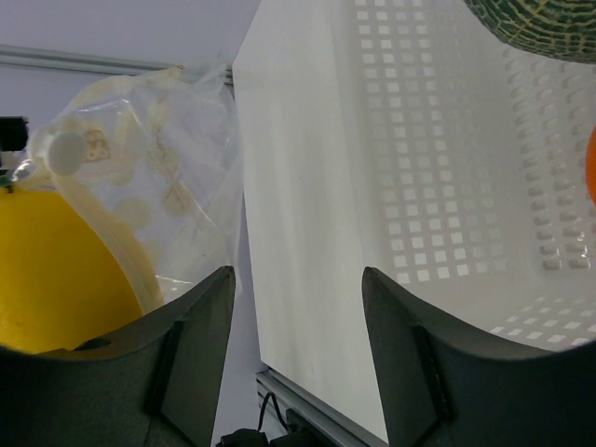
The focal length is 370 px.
<question>Would the white perforated basket @ [470, 134] remain out ahead of the end effector after it moves 9.7 cm forward?
[A] Yes
[B] No</question>
<answer>[A]</answer>
<question>In which direction and by how much should the end effector translate sideways to align with the yellow lemon?
[A] right by 8 cm
[B] left by 8 cm</question>
<answer>[B]</answer>
